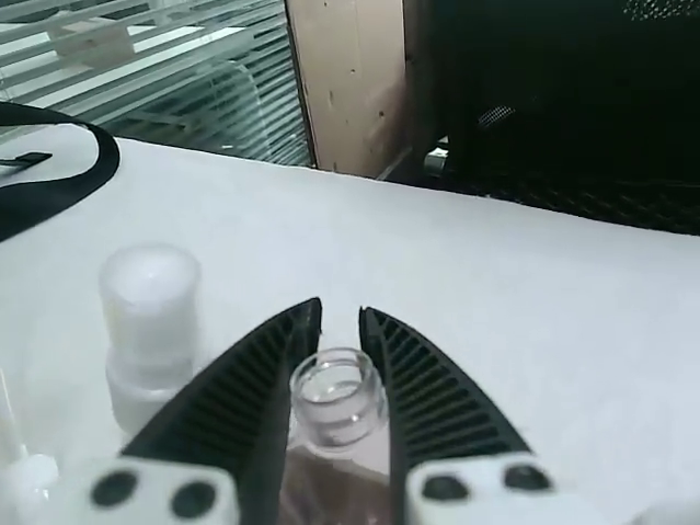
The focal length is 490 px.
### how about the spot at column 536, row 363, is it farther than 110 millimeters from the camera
yep

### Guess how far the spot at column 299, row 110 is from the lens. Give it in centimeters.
Around 101.7 centimeters.

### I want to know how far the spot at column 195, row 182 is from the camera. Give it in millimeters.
Close to 513 millimeters.

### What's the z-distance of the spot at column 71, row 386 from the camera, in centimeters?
It's about 28.9 centimeters away.

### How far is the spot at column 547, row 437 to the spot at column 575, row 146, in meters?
Around 0.300 meters, point to point.

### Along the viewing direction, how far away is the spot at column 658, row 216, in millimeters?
About 391 millimeters.

